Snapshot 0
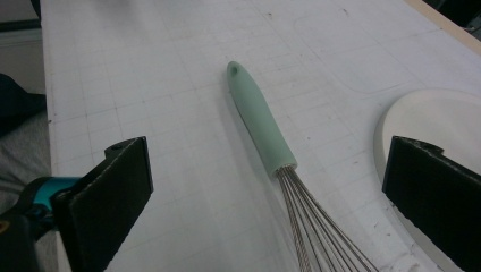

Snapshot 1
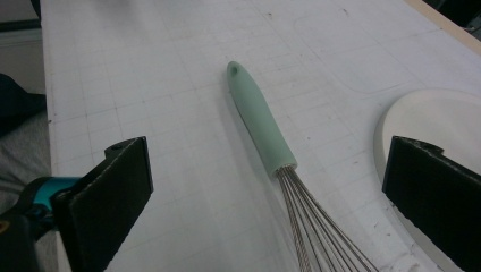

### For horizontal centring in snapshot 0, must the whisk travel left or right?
left

